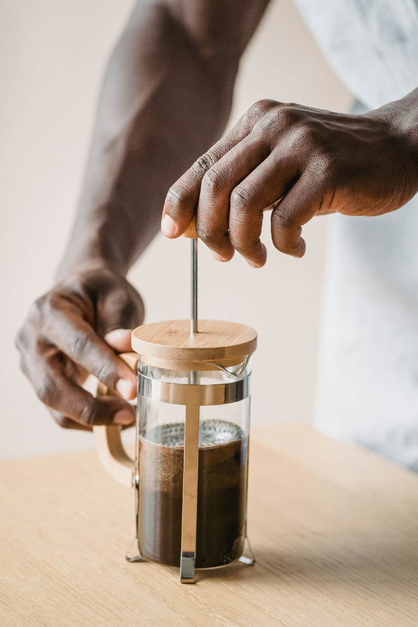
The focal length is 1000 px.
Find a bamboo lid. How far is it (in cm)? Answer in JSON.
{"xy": [195, 344], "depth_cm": 64.8}
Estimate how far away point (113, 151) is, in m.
0.93
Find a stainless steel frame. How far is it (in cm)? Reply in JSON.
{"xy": [190, 450], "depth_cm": 65.2}
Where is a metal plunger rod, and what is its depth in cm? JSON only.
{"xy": [193, 286], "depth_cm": 68.0}
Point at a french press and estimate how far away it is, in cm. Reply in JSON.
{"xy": [187, 439], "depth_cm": 65.1}
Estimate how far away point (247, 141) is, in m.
0.62
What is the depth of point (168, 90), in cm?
97.0
